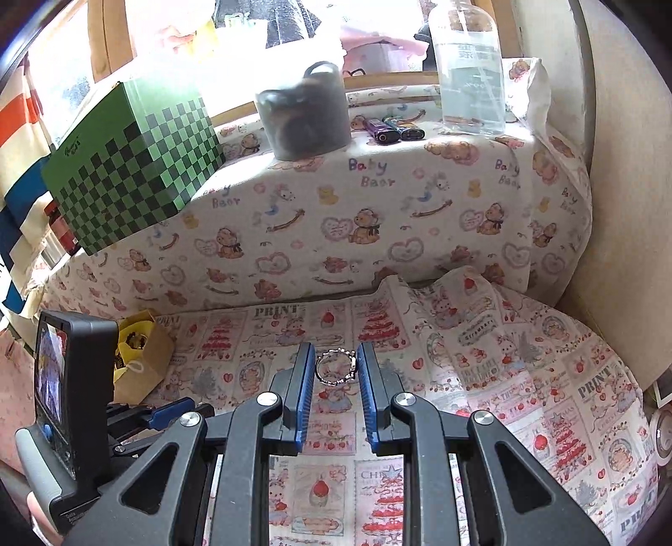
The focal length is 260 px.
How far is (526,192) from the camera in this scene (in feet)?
0.595

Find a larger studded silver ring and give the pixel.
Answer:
(332, 381)

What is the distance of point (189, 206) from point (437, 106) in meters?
0.295

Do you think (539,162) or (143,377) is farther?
(143,377)

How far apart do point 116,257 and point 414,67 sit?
520mm

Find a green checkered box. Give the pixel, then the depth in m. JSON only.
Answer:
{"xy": [135, 168], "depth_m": 0.148}

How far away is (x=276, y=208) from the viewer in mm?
215

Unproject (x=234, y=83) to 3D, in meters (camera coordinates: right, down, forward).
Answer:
(-0.163, -0.321, 0.299)

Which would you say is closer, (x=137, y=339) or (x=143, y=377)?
(x=143, y=377)

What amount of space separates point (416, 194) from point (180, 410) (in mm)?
281

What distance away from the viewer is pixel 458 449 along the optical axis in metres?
0.060

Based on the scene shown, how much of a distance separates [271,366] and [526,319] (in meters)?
0.270

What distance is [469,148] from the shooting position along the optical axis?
17.5 centimetres

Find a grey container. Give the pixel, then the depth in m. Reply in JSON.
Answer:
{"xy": [303, 122], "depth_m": 0.183}

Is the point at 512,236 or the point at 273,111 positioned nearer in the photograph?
the point at 273,111

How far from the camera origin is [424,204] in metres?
0.213

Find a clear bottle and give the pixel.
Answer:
(471, 67)

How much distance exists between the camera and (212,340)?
265 mm

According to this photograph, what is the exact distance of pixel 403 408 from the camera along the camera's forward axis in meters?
0.073

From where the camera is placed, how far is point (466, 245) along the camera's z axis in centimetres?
24.2

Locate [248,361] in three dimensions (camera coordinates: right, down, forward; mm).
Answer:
(-86, 77, 238)
